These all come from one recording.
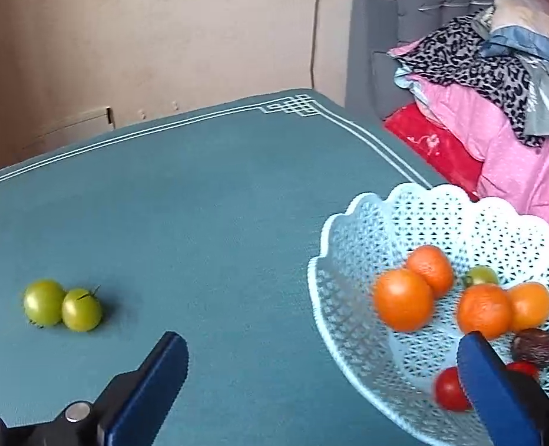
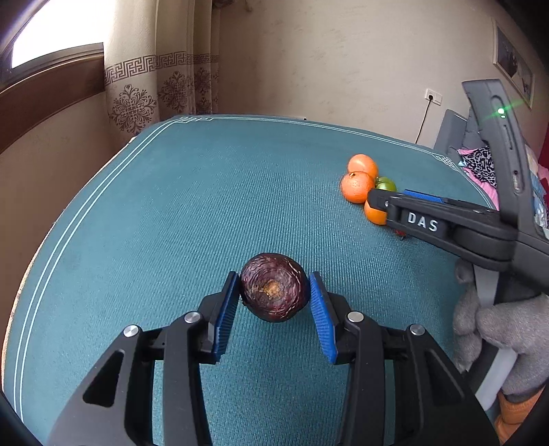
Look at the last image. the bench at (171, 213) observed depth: 196 millimeters
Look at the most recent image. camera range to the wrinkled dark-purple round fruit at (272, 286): 112 millimeters
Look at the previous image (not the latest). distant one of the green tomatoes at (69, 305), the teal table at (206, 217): The teal table
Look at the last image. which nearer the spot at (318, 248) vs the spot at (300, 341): The spot at (300, 341)
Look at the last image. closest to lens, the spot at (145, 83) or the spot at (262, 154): The spot at (262, 154)
